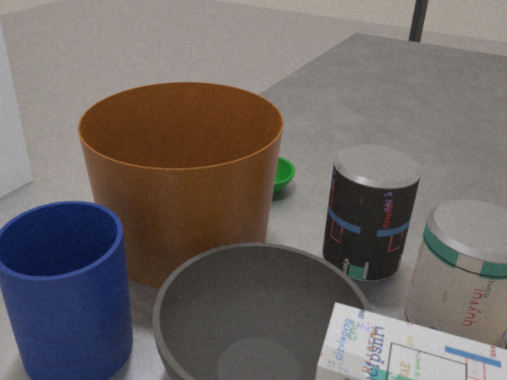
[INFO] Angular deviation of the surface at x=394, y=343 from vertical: 90 deg
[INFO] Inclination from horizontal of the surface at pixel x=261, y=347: 0 deg
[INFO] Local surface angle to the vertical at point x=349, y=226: 0 deg
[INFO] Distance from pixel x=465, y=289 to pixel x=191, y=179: 21 cm
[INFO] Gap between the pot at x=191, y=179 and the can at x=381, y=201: 5 cm
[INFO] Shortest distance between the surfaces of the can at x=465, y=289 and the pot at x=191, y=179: 13 cm
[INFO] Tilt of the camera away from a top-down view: 57 deg
